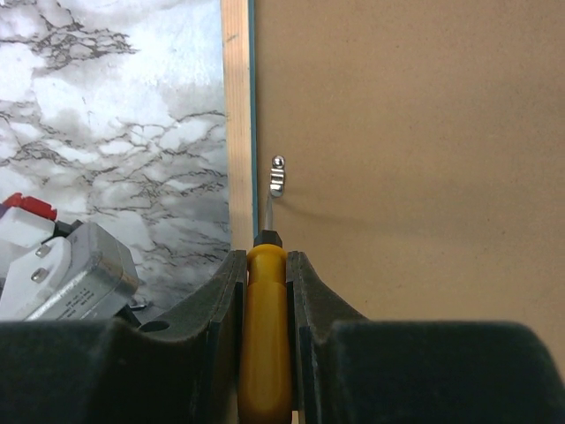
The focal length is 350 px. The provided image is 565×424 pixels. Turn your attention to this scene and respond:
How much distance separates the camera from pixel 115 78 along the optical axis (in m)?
0.210

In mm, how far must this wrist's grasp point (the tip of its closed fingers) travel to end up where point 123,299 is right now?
67

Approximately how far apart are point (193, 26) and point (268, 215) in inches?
4.52

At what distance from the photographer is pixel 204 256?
9.28 inches

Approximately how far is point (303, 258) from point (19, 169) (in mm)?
228

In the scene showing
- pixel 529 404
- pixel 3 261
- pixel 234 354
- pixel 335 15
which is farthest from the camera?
pixel 3 261

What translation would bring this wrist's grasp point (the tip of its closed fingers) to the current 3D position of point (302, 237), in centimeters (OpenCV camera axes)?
(1.7, -0.6, 6.1)

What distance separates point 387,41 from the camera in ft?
0.583

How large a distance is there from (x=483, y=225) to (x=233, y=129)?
0.483ft

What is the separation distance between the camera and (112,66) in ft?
0.683

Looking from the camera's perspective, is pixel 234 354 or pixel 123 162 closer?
pixel 234 354

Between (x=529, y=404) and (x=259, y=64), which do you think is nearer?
(x=529, y=404)

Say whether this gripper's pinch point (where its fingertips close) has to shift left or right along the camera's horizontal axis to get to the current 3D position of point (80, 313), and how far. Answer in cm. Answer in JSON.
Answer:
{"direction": "left", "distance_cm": 7.9}

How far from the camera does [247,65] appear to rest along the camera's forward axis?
0.179 meters

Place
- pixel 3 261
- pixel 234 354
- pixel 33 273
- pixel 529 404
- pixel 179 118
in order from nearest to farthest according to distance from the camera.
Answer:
pixel 529 404 → pixel 234 354 → pixel 33 273 → pixel 179 118 → pixel 3 261

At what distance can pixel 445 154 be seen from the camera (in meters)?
0.188

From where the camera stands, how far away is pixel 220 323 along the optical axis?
0.238 feet

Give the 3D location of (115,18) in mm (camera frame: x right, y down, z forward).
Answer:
(-99, -114, 200)

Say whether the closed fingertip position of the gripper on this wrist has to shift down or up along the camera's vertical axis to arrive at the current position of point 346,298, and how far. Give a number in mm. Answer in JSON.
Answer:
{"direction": "down", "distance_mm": 33}

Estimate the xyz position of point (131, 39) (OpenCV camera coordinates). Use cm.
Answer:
(-9.0, -10.3, 20.2)

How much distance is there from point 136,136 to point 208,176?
0.053 meters

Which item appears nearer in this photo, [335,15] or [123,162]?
[335,15]

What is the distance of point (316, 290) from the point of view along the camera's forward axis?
0.322 ft

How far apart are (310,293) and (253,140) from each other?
0.386 ft

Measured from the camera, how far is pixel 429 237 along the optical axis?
0.197 meters

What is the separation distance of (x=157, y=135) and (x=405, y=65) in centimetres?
15.0

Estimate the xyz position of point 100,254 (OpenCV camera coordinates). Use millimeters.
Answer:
(-74, 16, 139)
